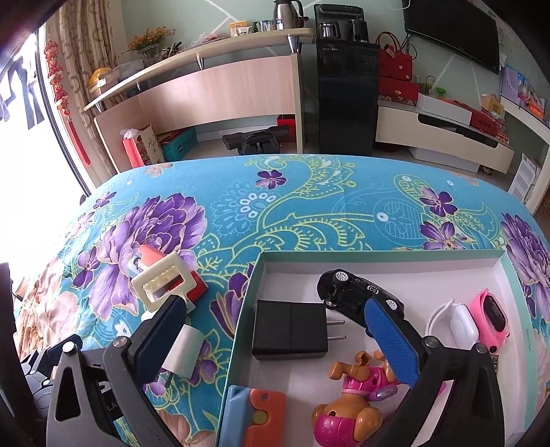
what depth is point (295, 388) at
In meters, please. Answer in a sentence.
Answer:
From where the picture was taken, point (295, 388) is about 0.125 m away.
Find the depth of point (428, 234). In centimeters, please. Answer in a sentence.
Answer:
Seen from the camera, point (428, 234) lies at a depth of 20.2 cm.
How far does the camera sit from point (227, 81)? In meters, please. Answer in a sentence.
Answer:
Point (227, 81) appears at a camera distance of 1.043 m.
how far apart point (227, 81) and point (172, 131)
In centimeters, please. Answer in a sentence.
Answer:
Point (227, 81) and point (172, 131) are 61.6 cm apart.
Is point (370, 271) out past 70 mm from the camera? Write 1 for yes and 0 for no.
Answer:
1
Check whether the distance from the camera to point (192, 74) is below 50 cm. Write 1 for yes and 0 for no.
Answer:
0
